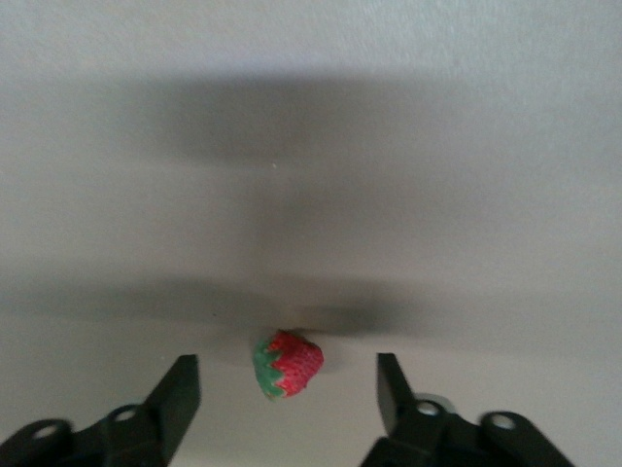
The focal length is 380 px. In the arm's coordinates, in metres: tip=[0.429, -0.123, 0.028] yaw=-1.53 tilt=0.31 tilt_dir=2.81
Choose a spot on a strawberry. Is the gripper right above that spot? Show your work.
Strawberry: pixel (286, 360)
Spot straight below the gripper: (299, 323)
Gap right in the picture ≈ -0.004 m
Gap up in the picture ≈ -0.010 m
Picture right, in the arm's axes = (cos(yaw), sin(yaw)) = (cos(-1.53), sin(-1.53)) = (0.041, -0.999)
Picture up, in the arm's axes = (-sin(yaw), cos(yaw)) = (0.999, 0.041)
Move = gap right × picture right + gap up × picture up = -0.004 × (0.041, -0.999) + (-0.010) × (0.999, 0.041) = (-0.010, 0.004) m
New position = tip + move = (0.429, -0.123) + (-0.010, 0.004) = (0.419, -0.119) m
Length of the move = √((-0.010)² + 0.004²) = 0.011 m
Lined up (within 0.02 m)? 0.011 < 0.02, so yes
